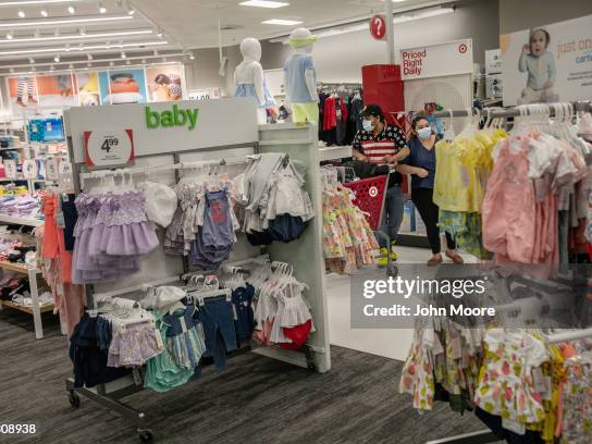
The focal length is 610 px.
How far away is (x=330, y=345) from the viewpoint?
4737mm

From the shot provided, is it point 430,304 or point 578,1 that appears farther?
point 578,1

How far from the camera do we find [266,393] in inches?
158

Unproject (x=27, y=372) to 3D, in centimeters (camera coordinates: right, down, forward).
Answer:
(-206, 116, 469)

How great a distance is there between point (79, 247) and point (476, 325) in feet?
7.26

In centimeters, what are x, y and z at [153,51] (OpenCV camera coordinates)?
(-400, -480, 1722)

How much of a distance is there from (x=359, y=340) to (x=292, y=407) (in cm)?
118

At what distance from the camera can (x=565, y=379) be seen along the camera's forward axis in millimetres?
2108

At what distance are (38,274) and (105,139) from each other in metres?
2.55

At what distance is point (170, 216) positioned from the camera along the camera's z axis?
3.77 m

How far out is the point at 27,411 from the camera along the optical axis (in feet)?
13.1

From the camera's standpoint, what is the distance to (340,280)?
668cm

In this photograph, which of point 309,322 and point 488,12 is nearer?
point 309,322

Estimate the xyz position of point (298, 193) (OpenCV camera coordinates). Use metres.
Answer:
(0.02, -0.19, 4.00)

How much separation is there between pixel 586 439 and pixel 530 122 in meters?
1.30

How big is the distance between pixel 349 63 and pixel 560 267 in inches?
537

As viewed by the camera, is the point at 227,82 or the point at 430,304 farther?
the point at 227,82

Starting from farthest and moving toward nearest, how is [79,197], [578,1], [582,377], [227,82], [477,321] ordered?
[227,82], [578,1], [79,197], [477,321], [582,377]

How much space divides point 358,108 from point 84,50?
9.18 metres

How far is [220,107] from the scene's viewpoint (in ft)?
14.0

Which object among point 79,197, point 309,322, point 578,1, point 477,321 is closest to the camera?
point 477,321

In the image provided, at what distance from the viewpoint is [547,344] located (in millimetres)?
2188

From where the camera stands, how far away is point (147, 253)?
364 centimetres
